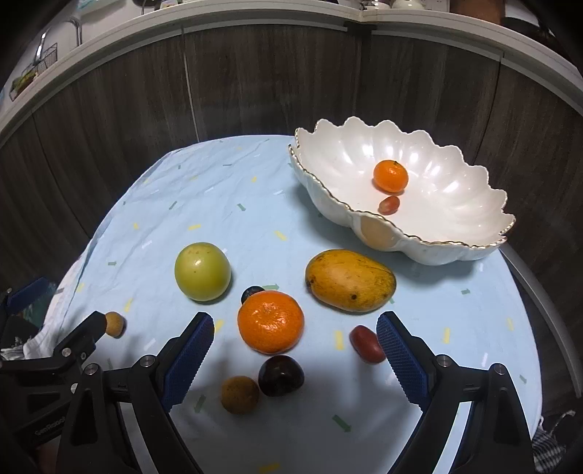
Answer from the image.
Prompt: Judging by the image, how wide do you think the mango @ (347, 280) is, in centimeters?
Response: ~4.5 centimeters.

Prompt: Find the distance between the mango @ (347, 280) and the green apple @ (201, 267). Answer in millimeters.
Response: ~108 millimeters.

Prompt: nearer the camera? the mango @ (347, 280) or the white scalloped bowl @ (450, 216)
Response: The mango.

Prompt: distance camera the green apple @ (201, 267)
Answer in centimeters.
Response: ~15.8 centimeters.

